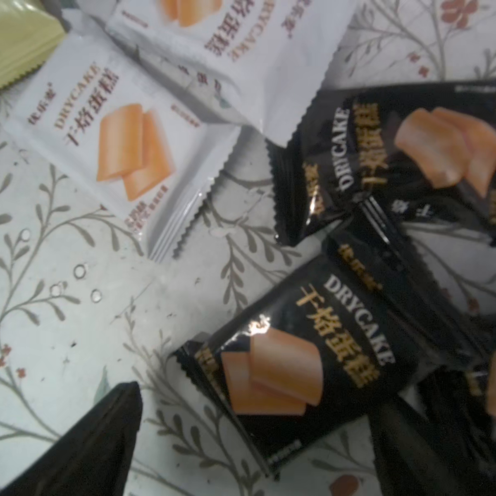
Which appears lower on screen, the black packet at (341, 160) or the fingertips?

the fingertips

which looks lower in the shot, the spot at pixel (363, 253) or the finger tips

the finger tips

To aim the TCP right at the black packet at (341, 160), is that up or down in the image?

up

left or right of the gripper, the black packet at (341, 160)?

right

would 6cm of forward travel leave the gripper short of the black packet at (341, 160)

nope

